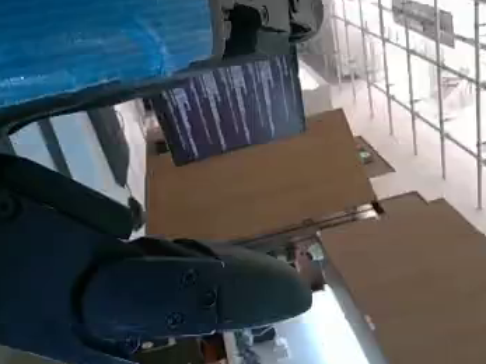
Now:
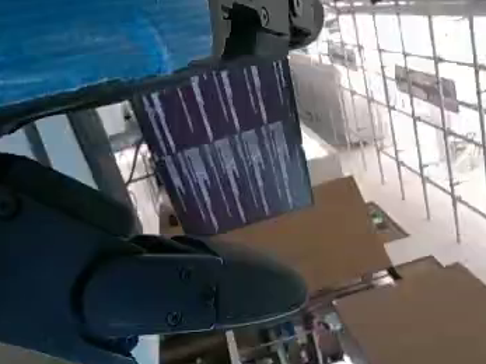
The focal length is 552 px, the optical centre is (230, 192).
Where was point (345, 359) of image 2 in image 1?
[326, 289]
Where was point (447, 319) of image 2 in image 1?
[428, 253]
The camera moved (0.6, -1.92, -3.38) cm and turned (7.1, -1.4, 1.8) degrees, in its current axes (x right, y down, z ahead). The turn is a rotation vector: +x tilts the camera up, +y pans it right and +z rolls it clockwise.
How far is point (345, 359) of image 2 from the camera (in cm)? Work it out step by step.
In image 1: (326, 289)
Lens distortion: small
Without the rotation = (326, 289) rotated by (-7.1, 1.4, -1.8) degrees = (347, 359)
Shift in x = 347 - 345 = 2 px, too small to triangulate
Estimated depth ≈ 348.2 cm
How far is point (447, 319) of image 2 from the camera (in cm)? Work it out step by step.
In image 1: (428, 253)
Lens distortion: small
Without the rotation = (428, 253) rotated by (-7.1, 1.4, -1.8) degrees = (451, 318)
Shift in x = 451 - 447 = 4 px, too small to triangulate
Estimated depth ≈ 299.4 cm
